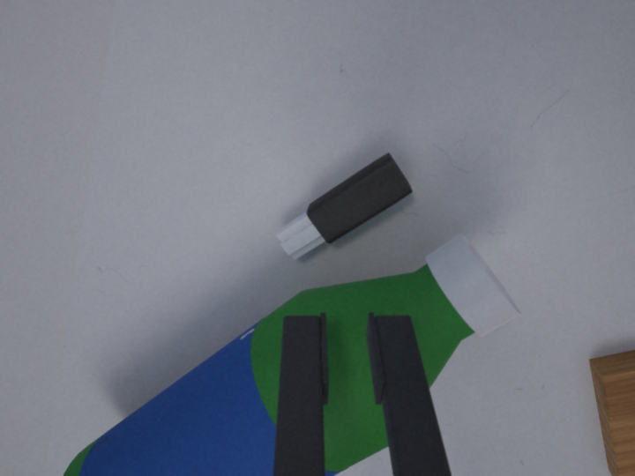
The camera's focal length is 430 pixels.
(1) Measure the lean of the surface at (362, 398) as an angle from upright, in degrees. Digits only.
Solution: 65
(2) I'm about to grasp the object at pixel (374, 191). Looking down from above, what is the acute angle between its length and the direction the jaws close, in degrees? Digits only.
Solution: 36
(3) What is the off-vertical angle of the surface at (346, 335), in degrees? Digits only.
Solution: 40
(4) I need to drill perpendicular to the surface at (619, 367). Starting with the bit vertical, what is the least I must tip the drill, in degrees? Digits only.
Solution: 89
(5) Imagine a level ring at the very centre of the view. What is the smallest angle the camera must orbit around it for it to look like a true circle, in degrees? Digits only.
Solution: 23
